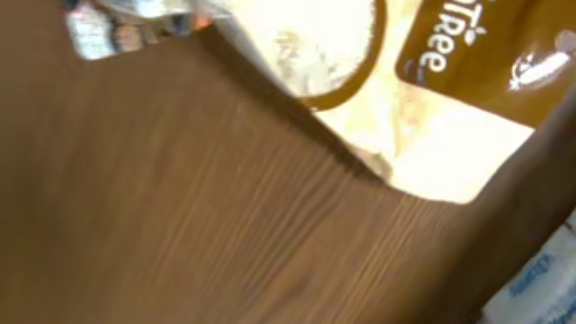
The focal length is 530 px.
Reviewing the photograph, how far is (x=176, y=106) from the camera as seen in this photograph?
248 mm

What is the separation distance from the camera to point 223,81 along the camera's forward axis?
0.244 meters

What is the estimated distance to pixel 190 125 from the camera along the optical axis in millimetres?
249

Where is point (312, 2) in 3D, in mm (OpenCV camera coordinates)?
(9, -63, 214)

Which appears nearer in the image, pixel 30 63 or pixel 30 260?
pixel 30 63

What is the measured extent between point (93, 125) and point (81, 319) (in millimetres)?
108

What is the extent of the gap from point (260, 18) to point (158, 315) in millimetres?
161

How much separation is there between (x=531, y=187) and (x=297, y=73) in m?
0.117

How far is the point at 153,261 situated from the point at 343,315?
100mm

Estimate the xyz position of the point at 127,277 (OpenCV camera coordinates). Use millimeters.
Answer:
(-84, 61, 267)

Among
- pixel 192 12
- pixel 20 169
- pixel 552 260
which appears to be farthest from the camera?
pixel 20 169

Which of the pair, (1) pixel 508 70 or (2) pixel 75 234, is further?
(2) pixel 75 234

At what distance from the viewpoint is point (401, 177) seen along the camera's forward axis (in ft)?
0.726

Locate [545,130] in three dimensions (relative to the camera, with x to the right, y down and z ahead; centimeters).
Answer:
(11.0, -1.3, 23.9)

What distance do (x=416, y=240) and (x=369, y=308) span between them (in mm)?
41

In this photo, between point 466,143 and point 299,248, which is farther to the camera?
point 299,248

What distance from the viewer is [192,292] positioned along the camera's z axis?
0.266m

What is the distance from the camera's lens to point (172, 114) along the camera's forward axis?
9.80 inches

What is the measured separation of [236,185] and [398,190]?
7.6cm

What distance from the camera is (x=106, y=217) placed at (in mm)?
262

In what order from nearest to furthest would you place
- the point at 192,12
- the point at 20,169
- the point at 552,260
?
1. the point at 192,12
2. the point at 552,260
3. the point at 20,169

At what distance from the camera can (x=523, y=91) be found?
0.220 metres

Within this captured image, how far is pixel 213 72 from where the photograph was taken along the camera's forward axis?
0.243m
